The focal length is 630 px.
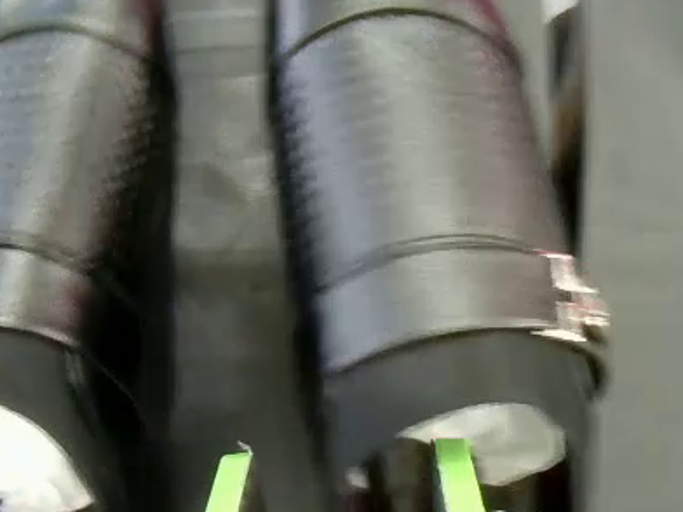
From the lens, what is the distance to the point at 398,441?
132 millimetres

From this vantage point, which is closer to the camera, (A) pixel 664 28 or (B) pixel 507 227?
(B) pixel 507 227

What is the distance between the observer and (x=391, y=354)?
13.6cm

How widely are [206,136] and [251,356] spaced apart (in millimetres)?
81

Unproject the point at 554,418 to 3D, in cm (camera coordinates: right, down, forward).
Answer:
(4.8, 3.6, 13.3)

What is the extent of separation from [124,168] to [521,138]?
4.44 inches

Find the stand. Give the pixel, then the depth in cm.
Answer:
[216,230], 22.4 cm

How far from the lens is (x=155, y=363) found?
0.23 metres

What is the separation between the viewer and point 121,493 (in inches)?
5.82

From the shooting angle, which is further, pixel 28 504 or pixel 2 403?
pixel 28 504

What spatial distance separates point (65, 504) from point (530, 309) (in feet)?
0.50

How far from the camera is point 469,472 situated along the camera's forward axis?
126 mm

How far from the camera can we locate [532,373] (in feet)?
0.44

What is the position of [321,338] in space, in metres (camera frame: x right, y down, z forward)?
(-0.005, 0.020, 0.150)

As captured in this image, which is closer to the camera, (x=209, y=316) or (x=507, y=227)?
(x=507, y=227)

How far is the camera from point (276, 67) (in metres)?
0.19

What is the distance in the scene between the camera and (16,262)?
140 mm

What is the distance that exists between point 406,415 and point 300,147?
81 mm
